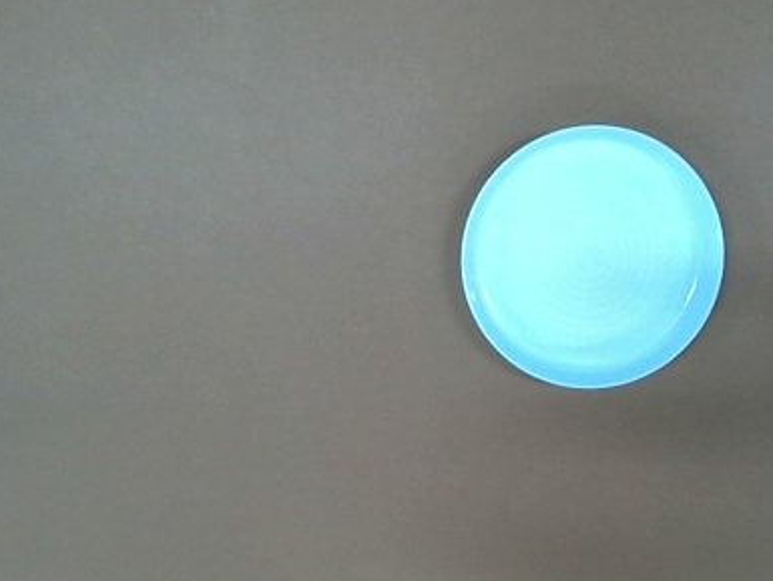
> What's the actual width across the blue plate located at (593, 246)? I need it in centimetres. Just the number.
18.5
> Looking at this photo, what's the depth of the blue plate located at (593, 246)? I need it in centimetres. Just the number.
56.5
